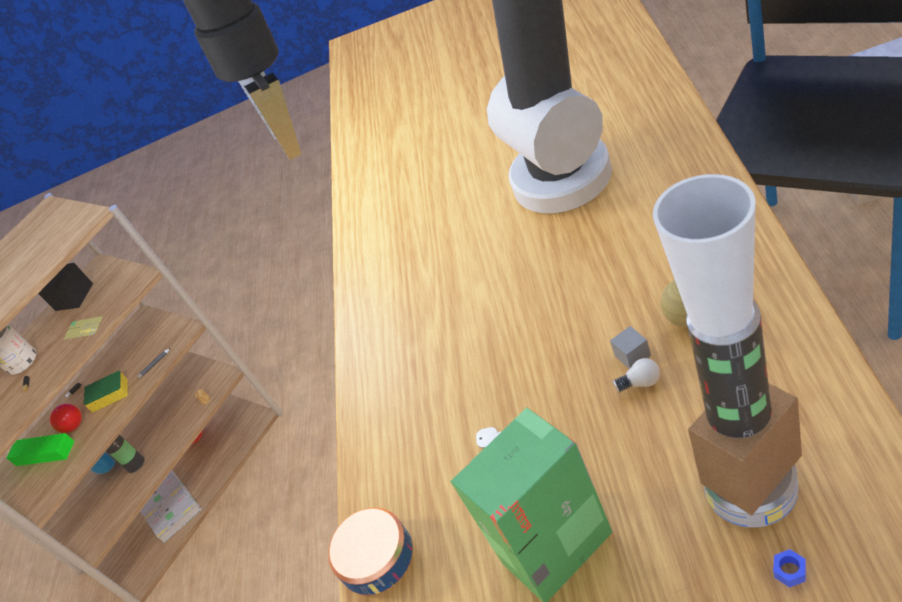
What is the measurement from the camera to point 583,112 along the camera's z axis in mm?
1089

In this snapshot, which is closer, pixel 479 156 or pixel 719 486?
pixel 719 486

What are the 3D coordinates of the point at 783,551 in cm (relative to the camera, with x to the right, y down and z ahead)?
(30.0, 22.6, 76.4)

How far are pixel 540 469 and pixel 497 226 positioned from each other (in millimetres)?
541

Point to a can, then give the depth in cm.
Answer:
(733, 378), 64.7 cm

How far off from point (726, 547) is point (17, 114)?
3.60 metres

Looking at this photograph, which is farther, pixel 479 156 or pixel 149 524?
pixel 149 524

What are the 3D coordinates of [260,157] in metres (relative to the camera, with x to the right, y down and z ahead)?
(-0.759, -0.571, 3.370)

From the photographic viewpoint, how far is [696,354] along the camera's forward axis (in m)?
0.65

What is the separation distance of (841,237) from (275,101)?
1718mm

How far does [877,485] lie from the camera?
0.78 meters

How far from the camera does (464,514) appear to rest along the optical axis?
89.8 centimetres

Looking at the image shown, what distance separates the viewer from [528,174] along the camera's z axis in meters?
1.19

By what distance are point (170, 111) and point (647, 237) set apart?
309.2cm

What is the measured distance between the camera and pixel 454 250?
1.19 meters

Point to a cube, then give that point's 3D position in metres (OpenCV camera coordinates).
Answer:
[630, 347], at (0.199, 0.051, 0.937)

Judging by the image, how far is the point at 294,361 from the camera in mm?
2508

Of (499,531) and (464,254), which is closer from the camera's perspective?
(499,531)

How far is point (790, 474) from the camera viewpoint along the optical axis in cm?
77.3
